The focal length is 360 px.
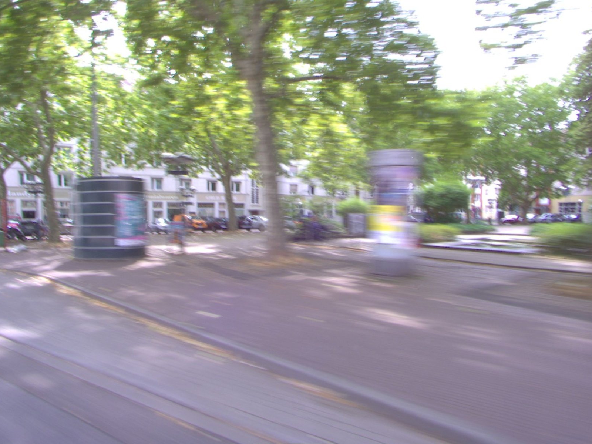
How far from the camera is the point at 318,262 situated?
1075 cm

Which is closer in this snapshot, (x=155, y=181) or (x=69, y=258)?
(x=69, y=258)

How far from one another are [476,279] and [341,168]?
11.3m

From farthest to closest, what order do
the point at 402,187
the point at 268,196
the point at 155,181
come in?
the point at 155,181 > the point at 268,196 > the point at 402,187

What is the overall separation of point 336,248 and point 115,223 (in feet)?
27.3

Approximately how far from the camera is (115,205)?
1217cm

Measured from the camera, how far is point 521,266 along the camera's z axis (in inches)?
377

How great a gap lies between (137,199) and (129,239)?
1.34 m

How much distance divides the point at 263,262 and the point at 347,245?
250 inches

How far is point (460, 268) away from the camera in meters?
9.78

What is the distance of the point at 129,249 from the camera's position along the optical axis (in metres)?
12.3

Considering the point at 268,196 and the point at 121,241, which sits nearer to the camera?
the point at 268,196

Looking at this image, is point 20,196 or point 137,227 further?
point 20,196

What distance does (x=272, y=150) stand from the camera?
10.7m

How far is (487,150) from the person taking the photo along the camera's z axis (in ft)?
152

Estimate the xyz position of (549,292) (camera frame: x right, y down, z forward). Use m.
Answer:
(4.70, 1.25, 6.76)

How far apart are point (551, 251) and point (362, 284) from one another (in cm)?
689

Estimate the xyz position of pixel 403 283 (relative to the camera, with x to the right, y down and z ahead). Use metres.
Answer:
(2.29, 1.27, 7.78)

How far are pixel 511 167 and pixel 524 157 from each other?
40.3 ft

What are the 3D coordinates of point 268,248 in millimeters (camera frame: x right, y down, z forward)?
(-800, 740, 10520)

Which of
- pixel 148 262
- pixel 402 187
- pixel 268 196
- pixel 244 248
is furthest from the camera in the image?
pixel 244 248

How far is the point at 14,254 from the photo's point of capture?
15365mm

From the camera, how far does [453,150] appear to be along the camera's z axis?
13.8 metres
